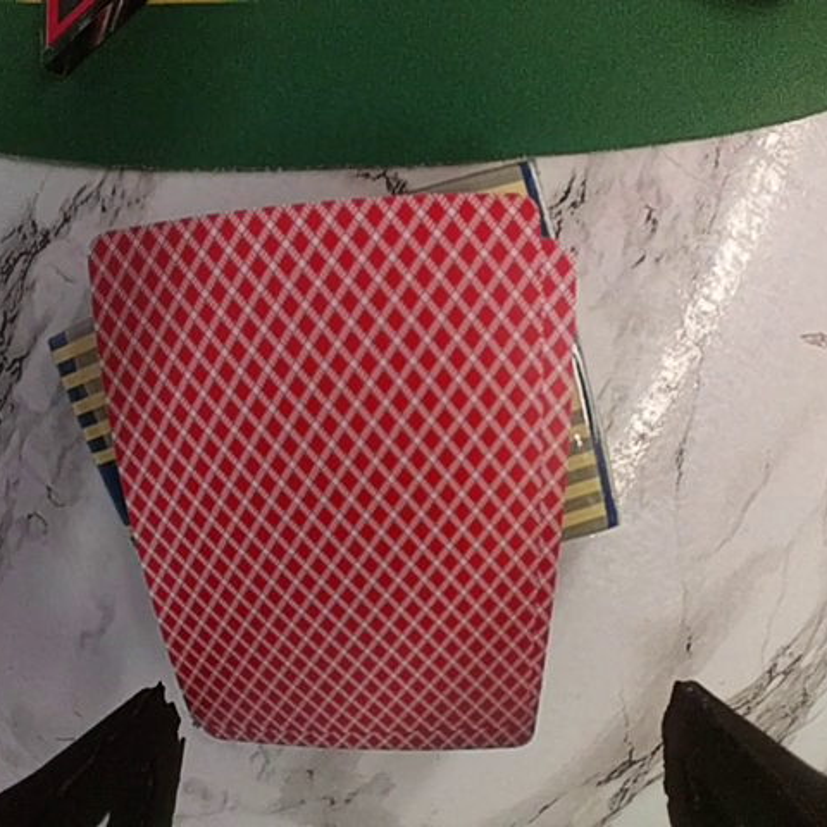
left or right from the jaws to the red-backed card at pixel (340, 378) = Left
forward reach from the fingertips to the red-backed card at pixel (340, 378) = 0.009 m
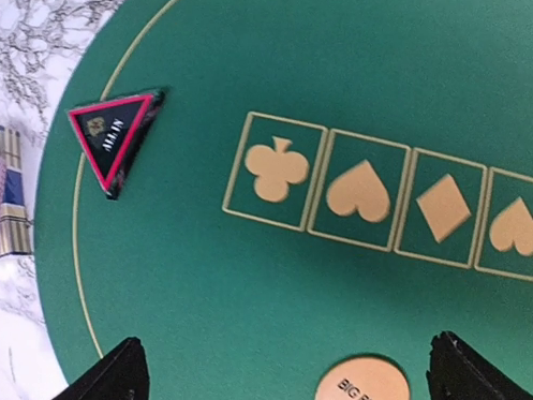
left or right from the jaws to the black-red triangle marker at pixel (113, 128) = Left
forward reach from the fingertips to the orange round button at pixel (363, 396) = 0.037 m
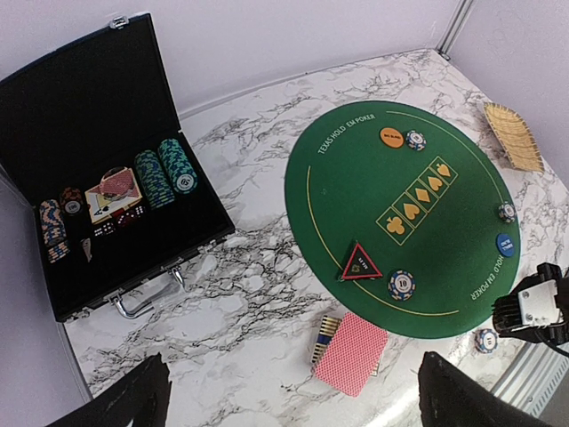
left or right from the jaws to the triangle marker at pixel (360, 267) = Right
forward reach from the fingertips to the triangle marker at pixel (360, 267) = 0.289 m
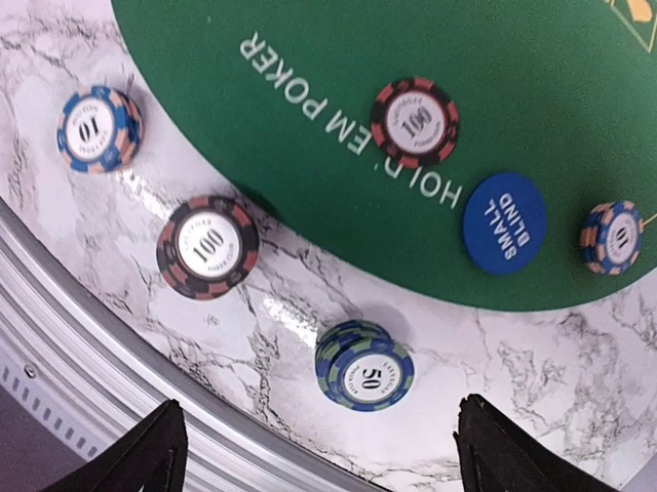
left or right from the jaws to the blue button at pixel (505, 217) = Right
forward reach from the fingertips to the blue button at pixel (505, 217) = 0.079 m
